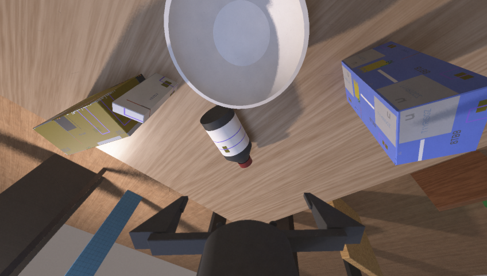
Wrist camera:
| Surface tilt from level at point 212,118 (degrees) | 89 |
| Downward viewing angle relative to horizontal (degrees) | 51 |
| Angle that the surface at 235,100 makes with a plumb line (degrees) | 18 |
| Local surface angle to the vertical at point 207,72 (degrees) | 32 |
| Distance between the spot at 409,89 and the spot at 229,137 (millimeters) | 230 |
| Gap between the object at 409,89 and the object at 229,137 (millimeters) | 179 |
